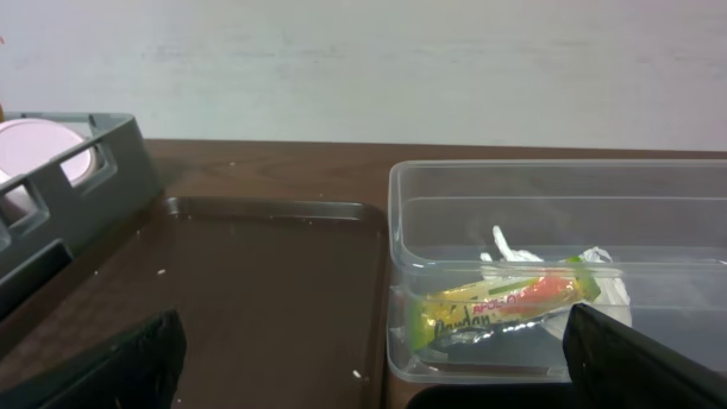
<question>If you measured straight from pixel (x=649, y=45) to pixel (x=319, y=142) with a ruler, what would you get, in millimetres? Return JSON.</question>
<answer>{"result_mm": 487}</answer>
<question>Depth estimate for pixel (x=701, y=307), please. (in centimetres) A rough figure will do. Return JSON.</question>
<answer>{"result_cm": 31}</answer>
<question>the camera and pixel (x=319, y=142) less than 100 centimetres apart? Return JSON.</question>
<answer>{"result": true}</answer>
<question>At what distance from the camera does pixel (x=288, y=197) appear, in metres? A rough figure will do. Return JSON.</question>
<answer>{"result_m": 0.49}</answer>
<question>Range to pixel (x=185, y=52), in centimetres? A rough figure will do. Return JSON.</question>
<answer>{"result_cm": 60}</answer>
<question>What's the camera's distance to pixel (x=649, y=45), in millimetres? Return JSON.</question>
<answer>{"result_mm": 506}</answer>
